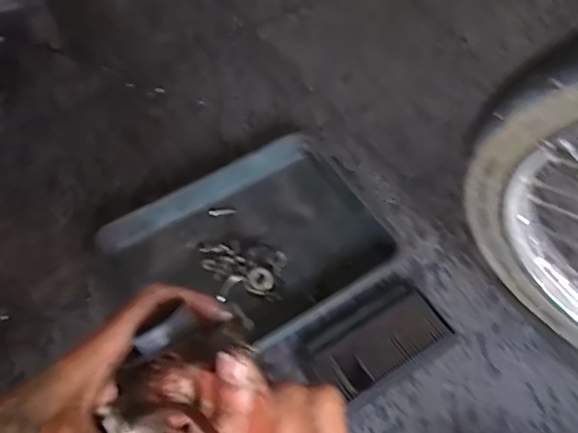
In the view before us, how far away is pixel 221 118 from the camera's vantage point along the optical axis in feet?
2.982

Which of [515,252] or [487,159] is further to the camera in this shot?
[515,252]

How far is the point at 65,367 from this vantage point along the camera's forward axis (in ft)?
0.967

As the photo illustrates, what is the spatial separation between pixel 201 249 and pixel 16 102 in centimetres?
46.0

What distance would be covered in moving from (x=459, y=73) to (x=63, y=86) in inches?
26.86

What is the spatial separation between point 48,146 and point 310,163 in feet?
1.501

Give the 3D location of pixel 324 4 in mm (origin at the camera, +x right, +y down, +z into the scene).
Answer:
(69, -411, 1026)

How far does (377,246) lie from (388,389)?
181 mm

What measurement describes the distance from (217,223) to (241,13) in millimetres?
484

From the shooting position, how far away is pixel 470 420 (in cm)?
62.2

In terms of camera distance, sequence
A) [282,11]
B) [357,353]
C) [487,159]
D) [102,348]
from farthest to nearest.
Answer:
1. [282,11]
2. [357,353]
3. [487,159]
4. [102,348]

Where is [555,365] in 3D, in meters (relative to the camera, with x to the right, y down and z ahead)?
(0.324, 0.181, 0.648)

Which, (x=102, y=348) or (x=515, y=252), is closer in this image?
(x=102, y=348)

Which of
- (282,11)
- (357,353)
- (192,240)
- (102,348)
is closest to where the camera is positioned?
(102,348)

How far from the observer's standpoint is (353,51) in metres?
0.990

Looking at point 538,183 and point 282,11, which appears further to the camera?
point 282,11

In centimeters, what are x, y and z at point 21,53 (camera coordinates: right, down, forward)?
(-45.8, -27.9, 92.7)

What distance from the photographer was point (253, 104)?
908 millimetres

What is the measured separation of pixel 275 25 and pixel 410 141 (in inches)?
14.66

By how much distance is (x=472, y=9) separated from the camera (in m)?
1.006

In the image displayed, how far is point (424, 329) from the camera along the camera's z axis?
656 mm

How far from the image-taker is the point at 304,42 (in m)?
1.011

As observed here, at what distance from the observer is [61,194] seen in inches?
33.35
